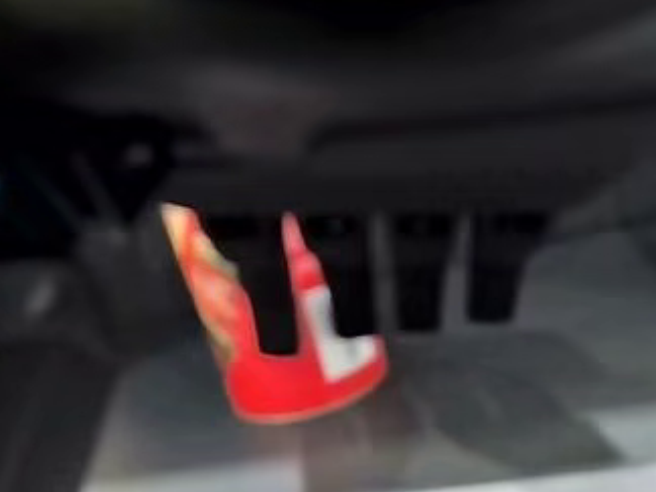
- How much greater is the camera distance to pixel (580, 254) than to pixel (41, 262)?
- 9.7 inches
- hey which is further back, pixel (237, 393) or pixel (547, 272)
- Pixel (547, 272)
- Calculate the distance from pixel (237, 393) to pixel (41, 262).
- 6.7 inches
- Using depth, how far is pixel (88, 458) from pixel (580, 254)?
- 11.4 inches
- What depth does the camera see pixel (270, 183) at?
- 3.0 inches
